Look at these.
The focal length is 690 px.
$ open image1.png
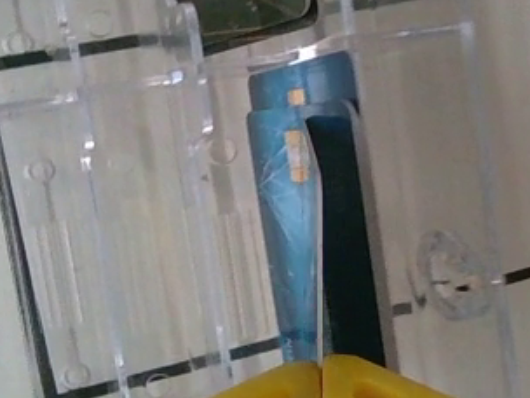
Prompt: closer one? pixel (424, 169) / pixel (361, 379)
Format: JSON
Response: {"estimate": "pixel (361, 379)"}

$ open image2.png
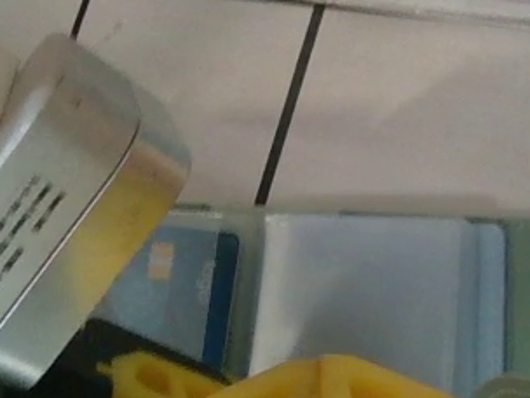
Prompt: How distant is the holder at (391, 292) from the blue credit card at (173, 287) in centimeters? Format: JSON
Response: {"estimate_cm": 6.7}

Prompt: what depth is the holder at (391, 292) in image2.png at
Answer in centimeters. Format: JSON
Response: {"estimate_cm": 17.5}

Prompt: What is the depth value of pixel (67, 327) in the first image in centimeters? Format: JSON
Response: {"estimate_cm": 20.9}

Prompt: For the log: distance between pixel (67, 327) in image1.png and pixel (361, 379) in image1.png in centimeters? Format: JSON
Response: {"estimate_cm": 14.4}

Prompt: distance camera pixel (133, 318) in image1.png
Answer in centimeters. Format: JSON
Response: {"estimate_cm": 21.2}

